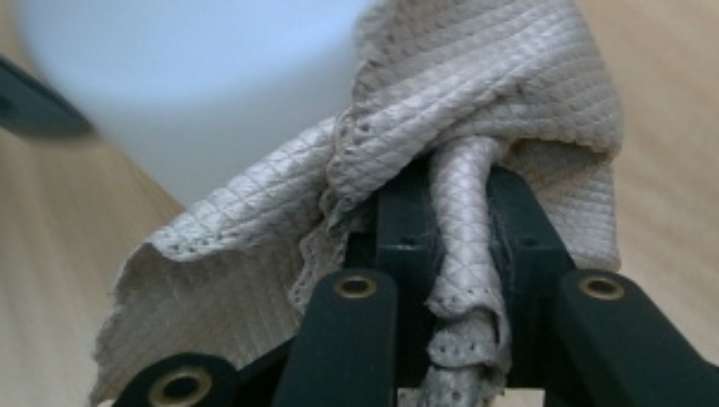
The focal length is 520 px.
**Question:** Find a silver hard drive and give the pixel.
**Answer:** Can't see any silver hard drive.

**Question:** How far is pixel 432,77 from me, looking through this camera? No need to be exact. Don't use digits.
**Answer:** Eight centimetres.

**Question:** Depth estimate for pixel 663,34, please. No need to be exact. Don't use digits.
**Answer:** Twenty centimetres.

**Question:** Point to the woven cloth.
**Answer:** 470,110

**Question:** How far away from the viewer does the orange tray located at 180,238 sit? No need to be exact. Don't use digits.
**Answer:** Orange tray not found.

